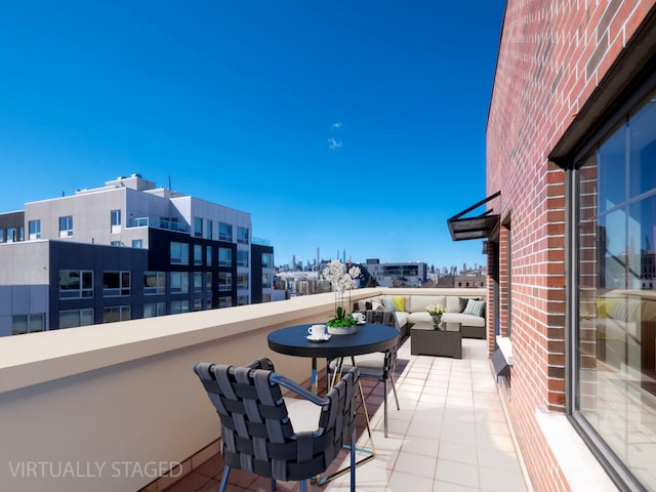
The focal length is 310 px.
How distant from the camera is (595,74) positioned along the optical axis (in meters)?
1.04

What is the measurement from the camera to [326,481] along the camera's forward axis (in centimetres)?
220

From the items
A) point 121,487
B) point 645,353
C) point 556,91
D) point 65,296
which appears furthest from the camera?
point 65,296

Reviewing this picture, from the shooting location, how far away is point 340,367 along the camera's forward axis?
119 inches

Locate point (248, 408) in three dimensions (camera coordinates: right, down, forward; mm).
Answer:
(-376, 768, 1489)

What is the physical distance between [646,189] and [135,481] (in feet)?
9.60

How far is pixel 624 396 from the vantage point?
1.19 metres

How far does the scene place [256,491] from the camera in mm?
2092

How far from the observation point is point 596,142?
134cm

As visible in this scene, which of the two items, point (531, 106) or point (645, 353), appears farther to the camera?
point (531, 106)

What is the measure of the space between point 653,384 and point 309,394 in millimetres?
1324

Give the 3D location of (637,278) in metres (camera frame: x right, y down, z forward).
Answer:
(1.07, 0.11, 1.09)

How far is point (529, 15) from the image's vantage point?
2.16 m

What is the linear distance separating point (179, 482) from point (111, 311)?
69.4ft

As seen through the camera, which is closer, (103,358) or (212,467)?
(103,358)

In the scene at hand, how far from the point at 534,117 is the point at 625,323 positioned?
139cm

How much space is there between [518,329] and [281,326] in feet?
7.65

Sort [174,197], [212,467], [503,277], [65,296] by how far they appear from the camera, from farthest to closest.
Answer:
[174,197] > [65,296] > [503,277] > [212,467]

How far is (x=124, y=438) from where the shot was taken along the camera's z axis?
191 centimetres

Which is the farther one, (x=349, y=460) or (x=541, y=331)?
(x=349, y=460)

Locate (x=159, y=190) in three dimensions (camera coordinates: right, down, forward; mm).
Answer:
(-13801, -4572, 25781)

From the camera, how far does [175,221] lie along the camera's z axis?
83.5ft

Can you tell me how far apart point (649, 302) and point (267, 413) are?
153 cm
